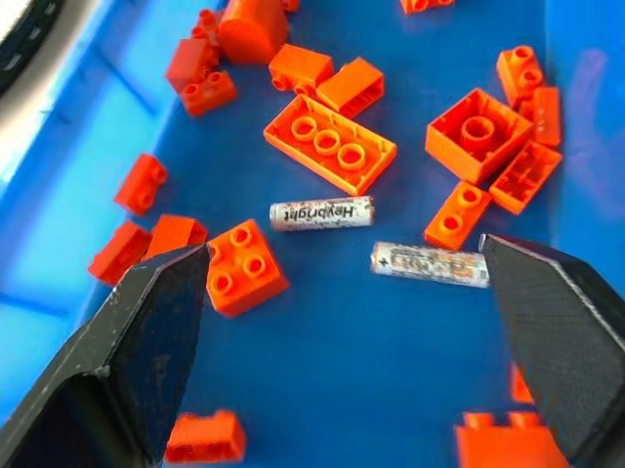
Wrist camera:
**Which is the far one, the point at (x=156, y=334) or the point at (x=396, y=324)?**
The point at (x=396, y=324)

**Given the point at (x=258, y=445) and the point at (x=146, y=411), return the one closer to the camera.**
The point at (x=146, y=411)

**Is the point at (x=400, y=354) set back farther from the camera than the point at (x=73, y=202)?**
No

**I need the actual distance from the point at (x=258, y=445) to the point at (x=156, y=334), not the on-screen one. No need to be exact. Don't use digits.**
Ninety-nine millimetres

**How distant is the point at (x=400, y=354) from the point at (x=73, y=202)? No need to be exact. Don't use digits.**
One hundred fifty-seven millimetres

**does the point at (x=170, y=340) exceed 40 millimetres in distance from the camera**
Yes

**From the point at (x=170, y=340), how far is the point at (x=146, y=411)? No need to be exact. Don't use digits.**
Thirteen millimetres

